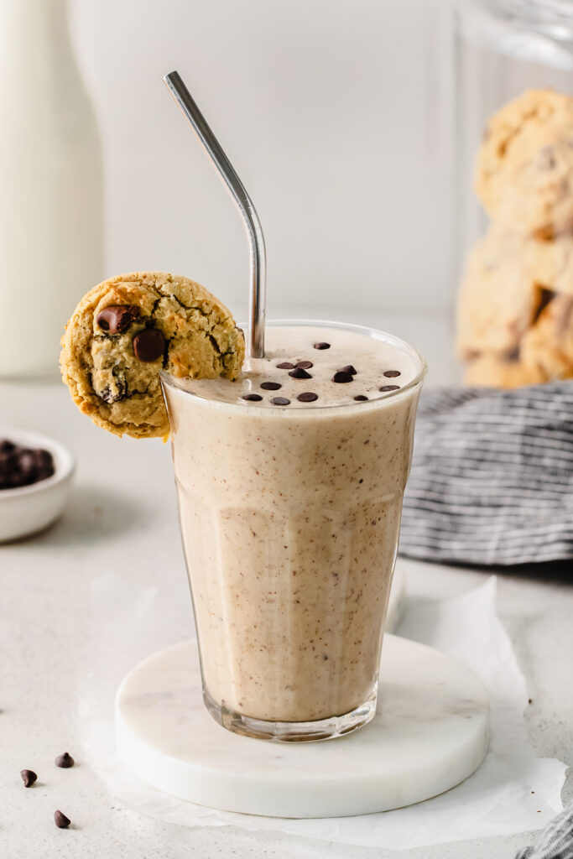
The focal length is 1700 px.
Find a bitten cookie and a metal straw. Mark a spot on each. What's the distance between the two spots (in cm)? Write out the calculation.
Bitten cookie: pixel (144, 347), depth ≈ 55.1 cm
Metal straw: pixel (241, 203), depth ≈ 56.9 cm
Gap across the image ≈ 5.8 cm
Depth gap = 56.9 - 55.1 = 1.8 cm
Distance = sqrt(gap across the image^2 + depth gap^2) = sqrt(5.8^2 + 1.8^2) = 6.1 cm
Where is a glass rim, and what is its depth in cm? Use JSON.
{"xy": [314, 408], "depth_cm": 53.9}
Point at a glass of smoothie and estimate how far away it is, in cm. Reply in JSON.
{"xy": [296, 524], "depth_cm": 56.0}
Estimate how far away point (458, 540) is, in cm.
76.4
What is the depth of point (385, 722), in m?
0.599
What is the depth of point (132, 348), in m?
0.552
